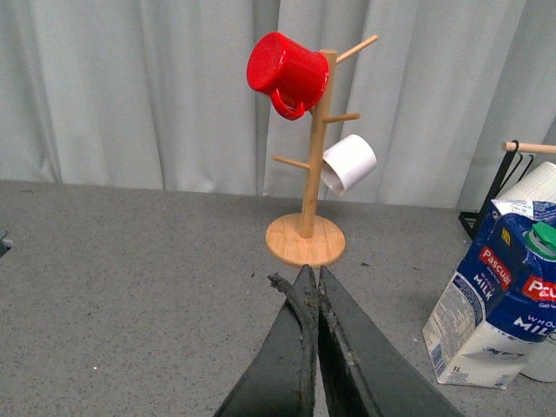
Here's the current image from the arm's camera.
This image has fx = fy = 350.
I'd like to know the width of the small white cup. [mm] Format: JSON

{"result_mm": 87}

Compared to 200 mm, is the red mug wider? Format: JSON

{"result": false}

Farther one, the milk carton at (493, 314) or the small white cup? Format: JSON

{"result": "small white cup"}

